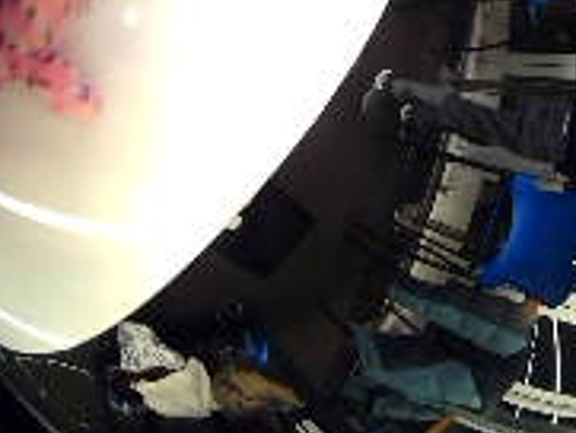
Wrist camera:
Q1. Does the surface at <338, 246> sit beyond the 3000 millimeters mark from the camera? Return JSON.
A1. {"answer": false}

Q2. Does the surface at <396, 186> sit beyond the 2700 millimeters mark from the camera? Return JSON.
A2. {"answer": false}

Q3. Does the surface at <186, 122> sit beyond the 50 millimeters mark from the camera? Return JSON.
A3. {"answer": true}

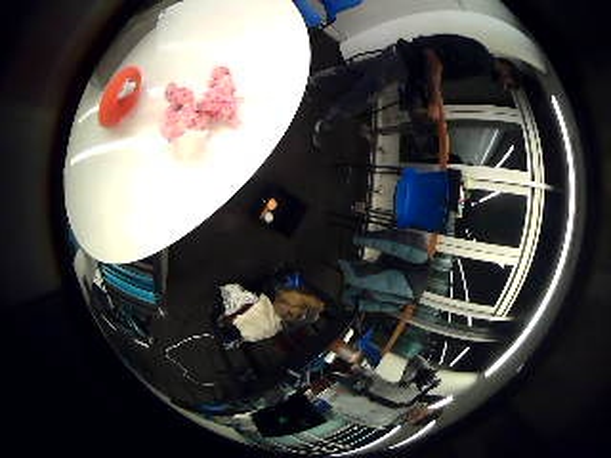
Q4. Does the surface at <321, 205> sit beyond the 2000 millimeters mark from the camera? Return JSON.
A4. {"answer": false}

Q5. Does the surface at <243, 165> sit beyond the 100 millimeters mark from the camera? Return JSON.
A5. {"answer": true}

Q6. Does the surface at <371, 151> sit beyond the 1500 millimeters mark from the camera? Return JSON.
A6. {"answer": true}

